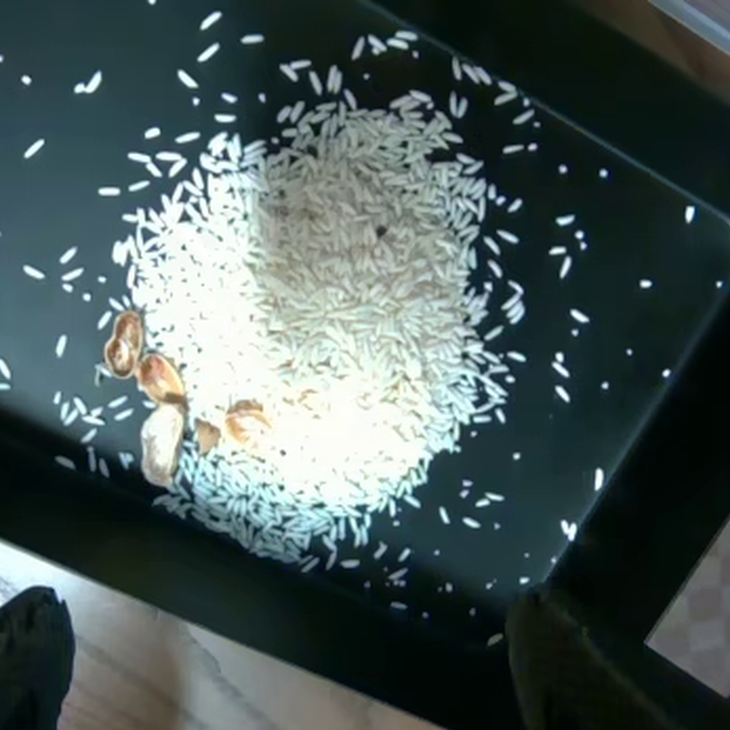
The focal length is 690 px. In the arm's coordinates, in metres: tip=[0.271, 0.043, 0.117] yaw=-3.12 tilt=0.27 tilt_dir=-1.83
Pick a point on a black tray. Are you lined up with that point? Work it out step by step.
Black tray: pixel (703, 354)
Where the gripper would land: (252, 411)
Error right in the picture ≈ 0.145 m
Error up in the picture ≈ 0.019 m
Picture right, in the arm's axes = (cos(yaw), sin(yaw)) = (cos(-3.12), sin(-3.12)) = (-1.000, -0.022)
Picture up, in the arm's axes = (-sin(yaw), cos(yaw)) = (0.022, -1.000)
Move = error right × picture right + error up × picture up = 0.145 × (-1.000, -0.022) + 0.019 × (0.022, -1.000) = (-0.145, -0.022) m
Goal = tip + move = (0.271, 0.043) + (-0.145, -0.022) = (0.126, 0.021) m
Distance to move = √((-0.145)² + (-0.022)²) = 0.147 m
Lined up (within 0.02 m)? 0.147 ≥ 0.02, so no
